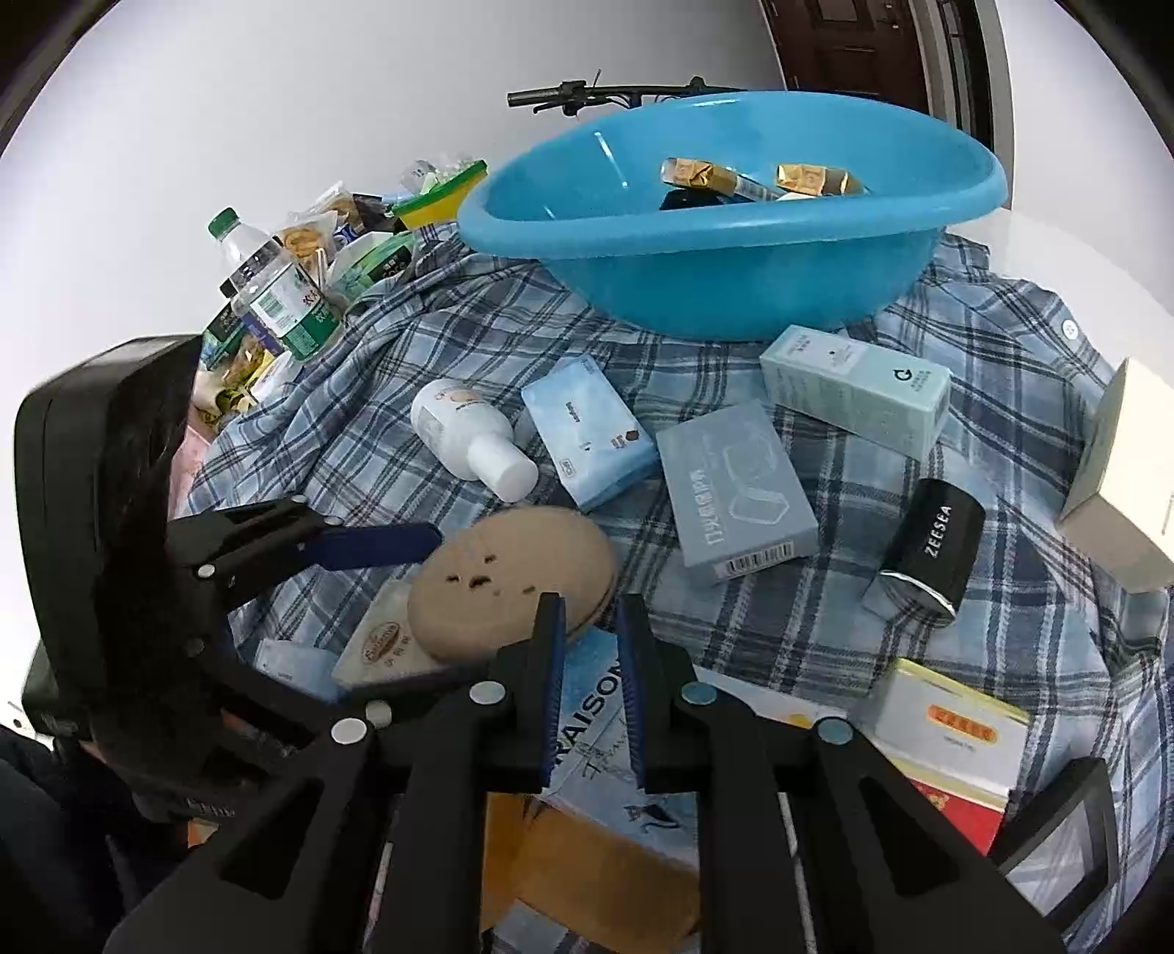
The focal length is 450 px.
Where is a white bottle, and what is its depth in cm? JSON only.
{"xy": [470, 435], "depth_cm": 20.6}
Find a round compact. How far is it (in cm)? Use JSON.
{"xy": [475, 594], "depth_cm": 15.0}
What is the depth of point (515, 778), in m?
0.066
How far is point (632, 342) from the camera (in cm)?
25.4
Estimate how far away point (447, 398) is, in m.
0.219
